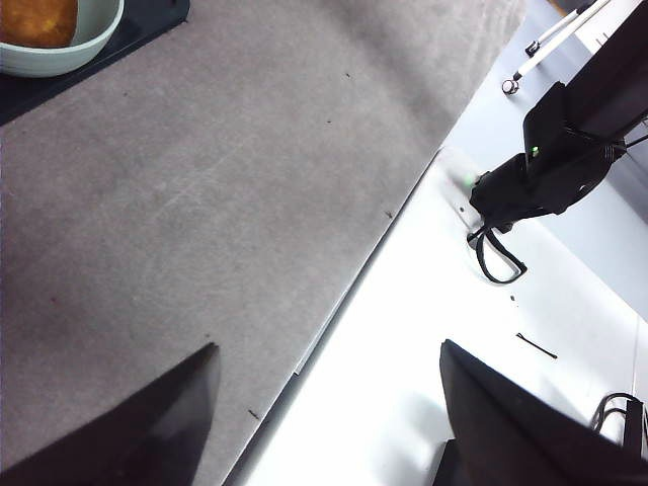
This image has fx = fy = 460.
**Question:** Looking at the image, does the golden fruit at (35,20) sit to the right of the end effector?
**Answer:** no

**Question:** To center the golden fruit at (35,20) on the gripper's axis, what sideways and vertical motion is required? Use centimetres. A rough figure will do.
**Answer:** 19 centimetres to the left and 10 centimetres up

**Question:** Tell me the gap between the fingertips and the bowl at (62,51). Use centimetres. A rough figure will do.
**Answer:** 28 centimetres

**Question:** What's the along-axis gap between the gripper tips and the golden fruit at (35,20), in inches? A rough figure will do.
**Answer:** 9 inches

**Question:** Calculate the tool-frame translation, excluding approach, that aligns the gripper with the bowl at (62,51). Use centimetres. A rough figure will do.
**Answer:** 17 centimetres to the left and 8 centimetres up

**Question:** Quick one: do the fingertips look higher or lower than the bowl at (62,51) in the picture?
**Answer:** lower

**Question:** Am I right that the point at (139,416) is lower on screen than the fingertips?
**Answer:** yes

